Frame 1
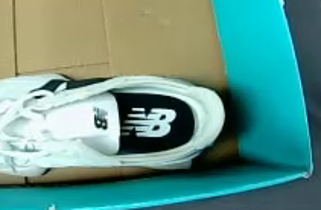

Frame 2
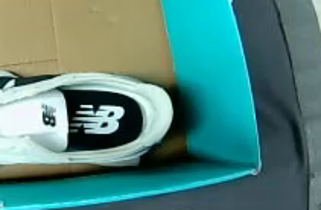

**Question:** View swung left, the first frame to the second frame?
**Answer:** No.

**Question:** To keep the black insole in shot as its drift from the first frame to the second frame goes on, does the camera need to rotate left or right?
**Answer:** Left.

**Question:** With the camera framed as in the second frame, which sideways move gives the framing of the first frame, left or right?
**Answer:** Left.

